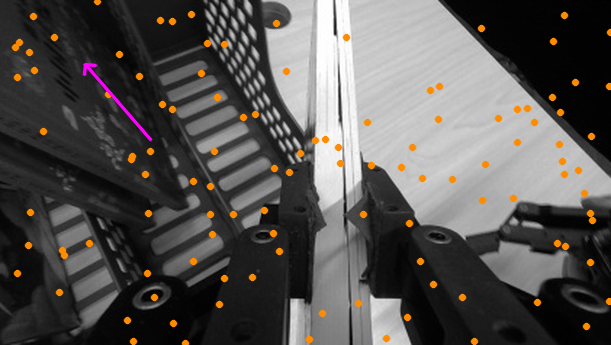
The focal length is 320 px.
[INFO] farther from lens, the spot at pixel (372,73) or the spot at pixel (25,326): The spot at pixel (372,73).
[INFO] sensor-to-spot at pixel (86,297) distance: 27 centimetres.
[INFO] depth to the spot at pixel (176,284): 6 centimetres.
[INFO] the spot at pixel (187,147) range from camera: 26 centimetres.
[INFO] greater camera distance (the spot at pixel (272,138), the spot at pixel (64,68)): The spot at pixel (272,138).
